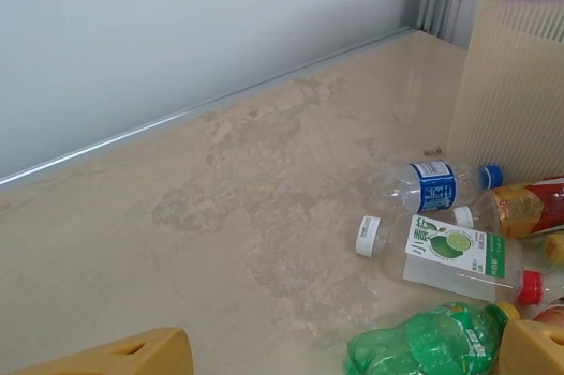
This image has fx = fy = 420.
d(the green plastic bottle at (415, 360), the white-and-green label at (468, 250))	5.4 inches.
shallower of the white-and-green label at (468, 250) and the green plastic bottle at (415, 360)	The green plastic bottle.
the white-and-green label at (468, 250) end-to-end length	3.6 inches.
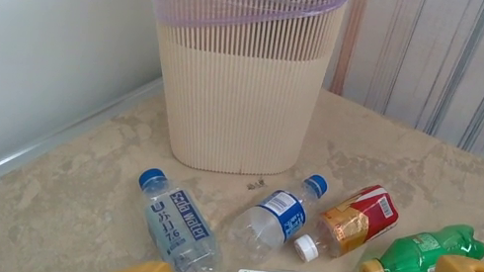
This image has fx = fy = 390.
d(the green bottle at (410, 259), the beige bin at (247, 32))	12.3 inches.
